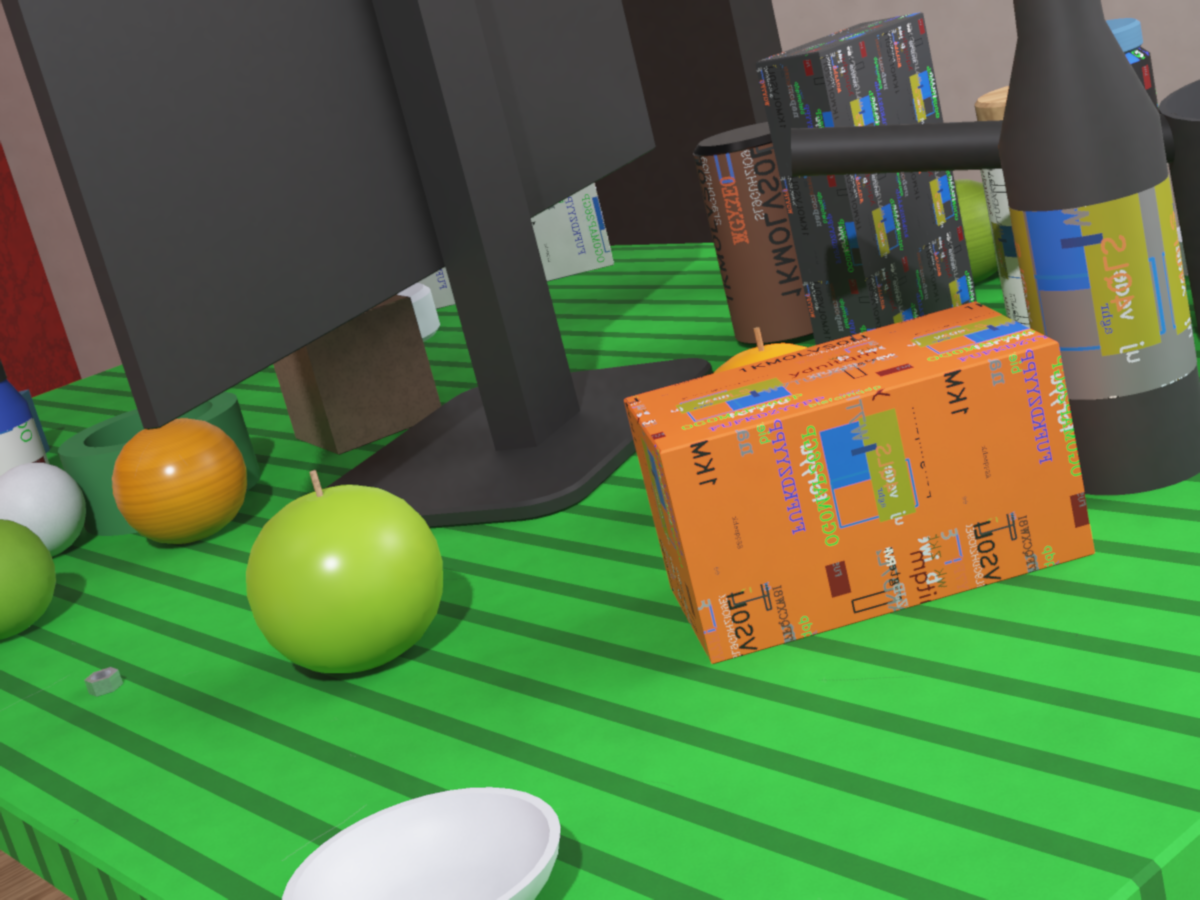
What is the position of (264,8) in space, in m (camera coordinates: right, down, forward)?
(-0.149, -0.196, 0.776)

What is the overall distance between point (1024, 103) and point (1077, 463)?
0.137 metres

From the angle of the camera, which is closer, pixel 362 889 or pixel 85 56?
pixel 362 889

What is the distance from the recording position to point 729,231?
1001mm

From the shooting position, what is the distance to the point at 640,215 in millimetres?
2684

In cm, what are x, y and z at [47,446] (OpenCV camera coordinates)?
(-39.2, -0.2, 123.6)

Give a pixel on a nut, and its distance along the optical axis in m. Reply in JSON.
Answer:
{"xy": [103, 682], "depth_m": 0.740}

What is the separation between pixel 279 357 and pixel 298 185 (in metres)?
0.082

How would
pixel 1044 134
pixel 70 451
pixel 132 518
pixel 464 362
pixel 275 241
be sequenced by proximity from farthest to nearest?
pixel 464 362 → pixel 70 451 → pixel 132 518 → pixel 275 241 → pixel 1044 134

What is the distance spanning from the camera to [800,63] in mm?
899

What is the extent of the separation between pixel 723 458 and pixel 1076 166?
17.4cm

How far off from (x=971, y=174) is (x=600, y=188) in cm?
188.5

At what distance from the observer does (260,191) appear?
762 mm

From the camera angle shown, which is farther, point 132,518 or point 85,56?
point 132,518

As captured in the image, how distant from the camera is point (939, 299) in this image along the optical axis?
38.38 inches

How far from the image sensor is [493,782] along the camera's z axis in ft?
1.885

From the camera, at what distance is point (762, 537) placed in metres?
0.610

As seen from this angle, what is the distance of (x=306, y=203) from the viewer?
0.791 meters
